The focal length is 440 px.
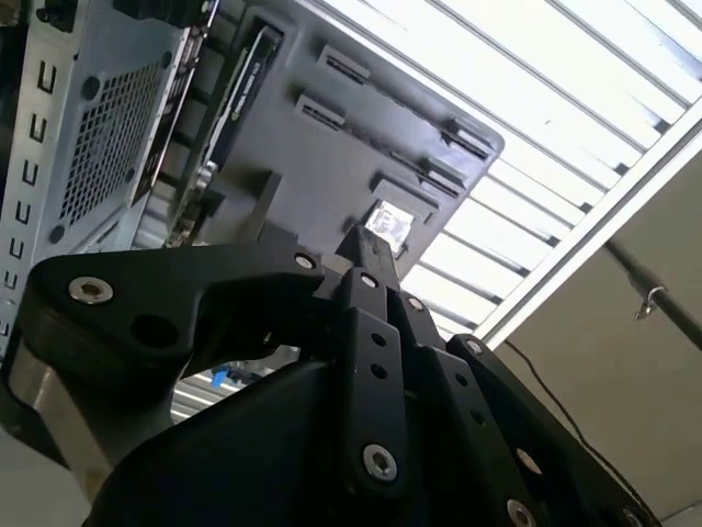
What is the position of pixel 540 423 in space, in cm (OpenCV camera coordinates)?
(4.0, 3.4, 9.1)

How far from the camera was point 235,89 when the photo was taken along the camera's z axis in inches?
9.85

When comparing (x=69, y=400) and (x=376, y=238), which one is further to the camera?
(x=376, y=238)

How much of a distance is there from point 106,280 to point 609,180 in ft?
1.29

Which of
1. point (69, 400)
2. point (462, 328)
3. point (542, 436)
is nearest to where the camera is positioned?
point (69, 400)

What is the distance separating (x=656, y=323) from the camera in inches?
42.24

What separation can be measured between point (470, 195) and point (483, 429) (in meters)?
0.32

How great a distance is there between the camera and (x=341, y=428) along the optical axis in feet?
0.22

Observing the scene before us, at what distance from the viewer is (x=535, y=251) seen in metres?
0.40

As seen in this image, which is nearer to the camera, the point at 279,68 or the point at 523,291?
the point at 279,68

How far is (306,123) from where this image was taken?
0.33 metres

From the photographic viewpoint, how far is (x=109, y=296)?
0.234ft

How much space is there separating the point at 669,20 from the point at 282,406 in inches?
14.80

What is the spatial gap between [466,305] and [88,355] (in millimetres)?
406

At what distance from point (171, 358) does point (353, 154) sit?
0.30m

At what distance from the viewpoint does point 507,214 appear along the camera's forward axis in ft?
1.25

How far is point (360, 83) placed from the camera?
29.4cm

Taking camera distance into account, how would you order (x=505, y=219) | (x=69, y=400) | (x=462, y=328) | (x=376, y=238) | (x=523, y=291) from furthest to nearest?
1. (x=462, y=328)
2. (x=523, y=291)
3. (x=505, y=219)
4. (x=376, y=238)
5. (x=69, y=400)

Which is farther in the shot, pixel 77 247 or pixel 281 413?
pixel 77 247

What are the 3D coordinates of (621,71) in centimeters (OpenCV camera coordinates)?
(20.0, -14.1, 31.6)

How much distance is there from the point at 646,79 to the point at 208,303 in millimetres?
369

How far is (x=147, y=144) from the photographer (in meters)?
0.29

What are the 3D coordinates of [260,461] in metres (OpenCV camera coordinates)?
(-0.013, 0.029, 0.062)
